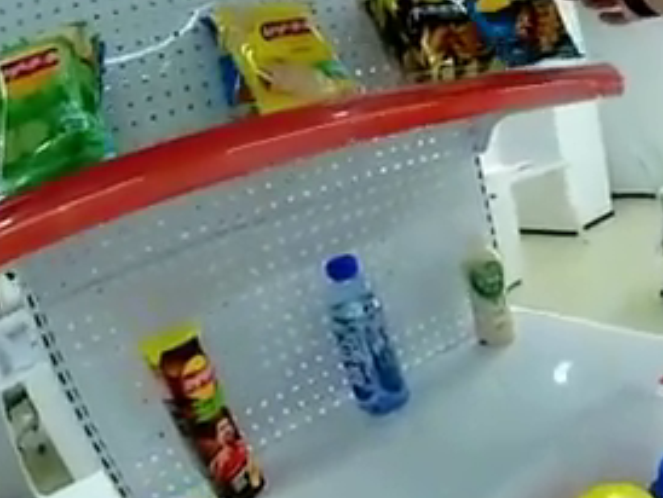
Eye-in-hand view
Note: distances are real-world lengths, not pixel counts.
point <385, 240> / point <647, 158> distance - 4659 mm.
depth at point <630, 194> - 4656 mm.
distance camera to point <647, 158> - 4232 mm.
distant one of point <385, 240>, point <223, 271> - Point <385, 240>.
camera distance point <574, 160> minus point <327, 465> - 3476 mm.
